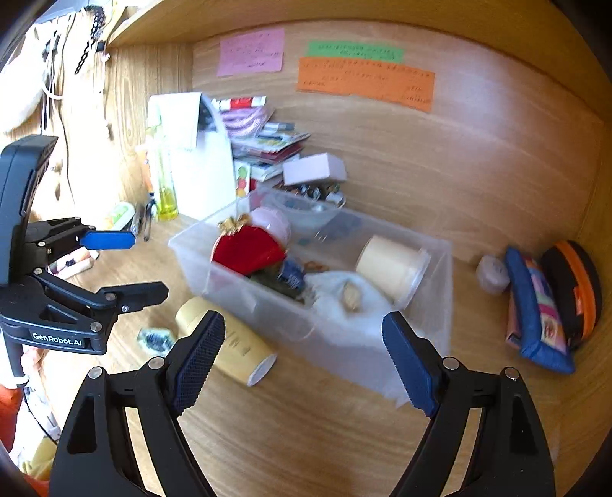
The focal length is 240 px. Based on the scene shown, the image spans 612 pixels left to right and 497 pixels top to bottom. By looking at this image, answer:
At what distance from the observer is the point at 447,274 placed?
0.186 meters

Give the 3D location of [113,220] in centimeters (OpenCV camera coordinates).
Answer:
(-32.9, -5.8, 31.1)

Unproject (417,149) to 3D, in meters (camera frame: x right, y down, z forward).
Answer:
(0.165, -0.150, 0.287)

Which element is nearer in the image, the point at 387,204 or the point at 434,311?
the point at 434,311

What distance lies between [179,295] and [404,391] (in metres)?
0.251

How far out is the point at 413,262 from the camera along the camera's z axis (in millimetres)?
211

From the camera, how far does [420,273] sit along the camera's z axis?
7.97 inches

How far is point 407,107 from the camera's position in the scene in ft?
0.854

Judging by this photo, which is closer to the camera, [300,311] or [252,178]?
[300,311]

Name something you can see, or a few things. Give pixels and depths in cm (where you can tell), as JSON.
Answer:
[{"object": "clear plastic bin", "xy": [439, 275]}, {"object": "orange-rimmed case", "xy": [573, 283]}, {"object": "white cloth", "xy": [336, 298], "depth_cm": 20.5}, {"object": "white box", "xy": [313, 167], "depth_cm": 30.6}, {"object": "small packet", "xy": [152, 338], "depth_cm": 17.6}, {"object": "yellow sunscreen tube", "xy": [228, 341]}]

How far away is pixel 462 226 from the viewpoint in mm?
307

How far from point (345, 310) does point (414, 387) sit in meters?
0.123

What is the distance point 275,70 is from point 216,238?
295mm

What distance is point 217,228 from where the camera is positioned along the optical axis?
0.261 metres

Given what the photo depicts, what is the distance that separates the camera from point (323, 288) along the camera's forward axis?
0.711ft

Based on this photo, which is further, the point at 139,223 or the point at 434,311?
the point at 139,223

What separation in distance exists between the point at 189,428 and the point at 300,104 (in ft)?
1.433

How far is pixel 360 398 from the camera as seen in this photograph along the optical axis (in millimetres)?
169
